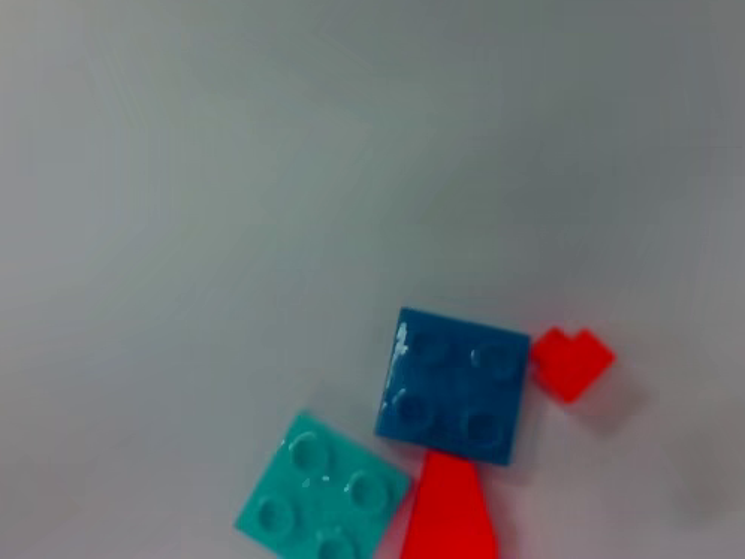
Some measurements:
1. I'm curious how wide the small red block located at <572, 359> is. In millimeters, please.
17
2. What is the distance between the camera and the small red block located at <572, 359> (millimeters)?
210
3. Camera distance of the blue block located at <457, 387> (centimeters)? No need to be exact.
21
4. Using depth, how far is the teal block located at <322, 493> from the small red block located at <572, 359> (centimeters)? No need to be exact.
7
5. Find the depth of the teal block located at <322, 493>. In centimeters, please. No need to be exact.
21
